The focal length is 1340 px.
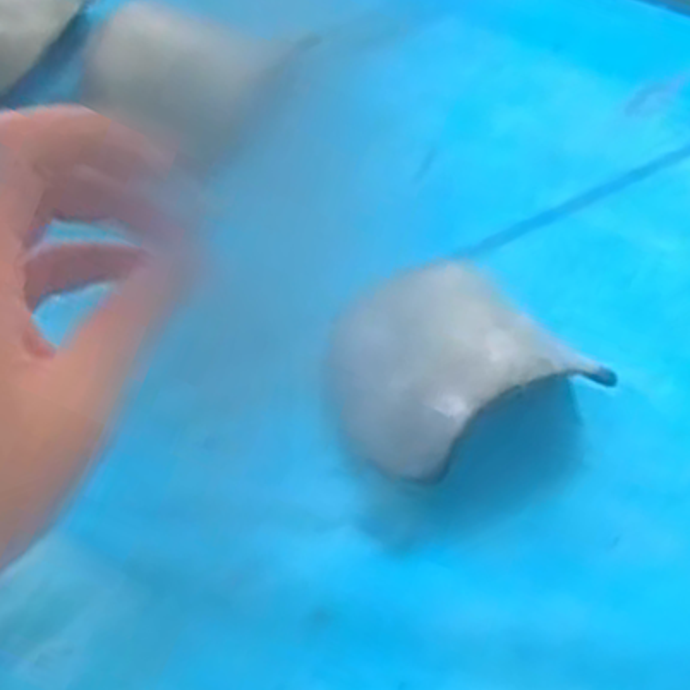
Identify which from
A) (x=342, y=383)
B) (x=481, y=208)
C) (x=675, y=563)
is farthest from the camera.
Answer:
(x=481, y=208)

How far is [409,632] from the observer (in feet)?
1.48

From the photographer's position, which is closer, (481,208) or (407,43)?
(481,208)

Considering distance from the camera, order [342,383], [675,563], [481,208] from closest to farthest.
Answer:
1. [675,563]
2. [342,383]
3. [481,208]

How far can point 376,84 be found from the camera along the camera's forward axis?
62.5cm

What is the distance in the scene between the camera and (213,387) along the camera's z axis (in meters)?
0.53

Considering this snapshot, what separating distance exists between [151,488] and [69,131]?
0.613 ft

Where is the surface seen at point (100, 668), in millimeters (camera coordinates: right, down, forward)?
(-79, 104, 454)

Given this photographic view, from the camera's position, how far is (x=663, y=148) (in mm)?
597

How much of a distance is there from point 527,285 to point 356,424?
0.10 metres

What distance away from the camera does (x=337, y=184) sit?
0.58 m

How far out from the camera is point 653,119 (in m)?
0.61

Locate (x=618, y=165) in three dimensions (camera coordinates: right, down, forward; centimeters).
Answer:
(12.4, -8.1, 59.2)

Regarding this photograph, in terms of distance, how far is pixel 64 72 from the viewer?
24.71 inches

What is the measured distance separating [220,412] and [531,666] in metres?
0.15

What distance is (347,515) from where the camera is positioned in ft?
1.59

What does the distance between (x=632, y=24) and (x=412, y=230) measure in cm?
18.4

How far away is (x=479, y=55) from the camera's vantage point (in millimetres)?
643

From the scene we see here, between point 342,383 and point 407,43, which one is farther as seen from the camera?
point 407,43

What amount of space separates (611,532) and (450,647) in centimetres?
7.2

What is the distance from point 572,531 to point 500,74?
0.833 ft

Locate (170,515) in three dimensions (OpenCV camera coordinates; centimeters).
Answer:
(-6.2, 6.0, 49.3)

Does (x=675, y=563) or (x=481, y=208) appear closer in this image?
(x=675, y=563)
